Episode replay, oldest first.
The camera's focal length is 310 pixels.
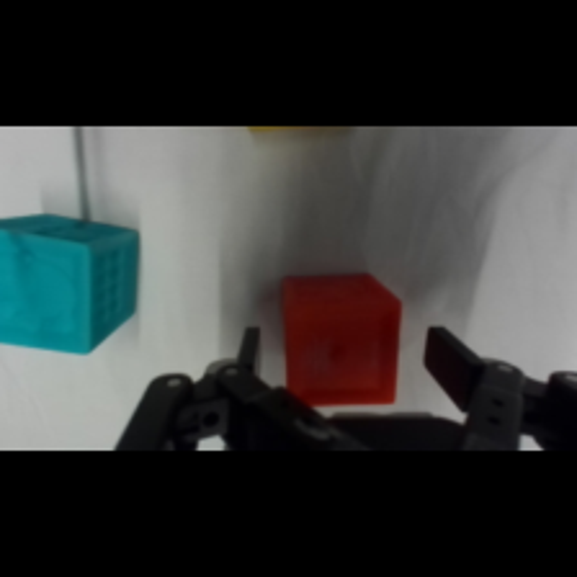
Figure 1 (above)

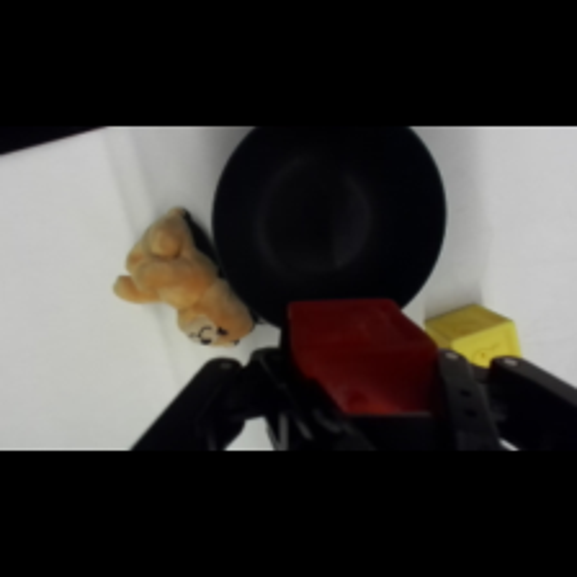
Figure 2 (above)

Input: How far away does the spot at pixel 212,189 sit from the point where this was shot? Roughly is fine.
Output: The spot at pixel 212,189 lies at roughly 286 mm from the camera.
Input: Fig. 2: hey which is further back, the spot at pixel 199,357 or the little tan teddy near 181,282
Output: Between the spot at pixel 199,357 and the little tan teddy near 181,282, the object deeper in the scene is the spot at pixel 199,357.
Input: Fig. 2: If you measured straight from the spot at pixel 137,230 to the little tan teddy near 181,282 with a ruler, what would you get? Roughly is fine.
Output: The direct distance between the spot at pixel 137,230 and the little tan teddy near 181,282 works out to 94 mm.
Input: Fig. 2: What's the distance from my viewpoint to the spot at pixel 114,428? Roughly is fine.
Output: The spot at pixel 114,428 has a depth from the camera of 339 mm.
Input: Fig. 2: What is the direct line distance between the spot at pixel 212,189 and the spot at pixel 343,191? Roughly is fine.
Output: Between the spot at pixel 212,189 and the spot at pixel 343,191, the distance is 121 mm.
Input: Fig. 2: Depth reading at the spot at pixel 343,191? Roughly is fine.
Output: The distance from the camera to the spot at pixel 343,191 is 286 mm.
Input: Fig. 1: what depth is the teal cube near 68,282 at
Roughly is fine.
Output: Along the camera's viewing axis, the teal cube near 68,282 is 143 mm out.
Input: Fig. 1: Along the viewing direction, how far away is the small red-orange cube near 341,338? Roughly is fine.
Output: In camera coordinates, the small red-orange cube near 341,338 has a depth of 150 mm.
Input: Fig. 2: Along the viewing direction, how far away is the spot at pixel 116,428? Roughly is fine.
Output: The spot at pixel 116,428 sits 339 mm from the camera.
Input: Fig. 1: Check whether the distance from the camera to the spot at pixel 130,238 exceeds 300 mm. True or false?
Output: False
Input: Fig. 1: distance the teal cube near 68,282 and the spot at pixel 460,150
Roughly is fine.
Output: The spot at pixel 460,150 lies at a distance from the teal cube near 68,282 of about 211 mm.
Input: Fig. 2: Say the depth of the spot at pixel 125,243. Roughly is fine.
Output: The distance between the lens and the spot at pixel 125,243 is 296 mm.
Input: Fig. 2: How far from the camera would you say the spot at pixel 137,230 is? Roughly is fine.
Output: In camera coordinates, the spot at pixel 137,230 has a depth of 294 mm.
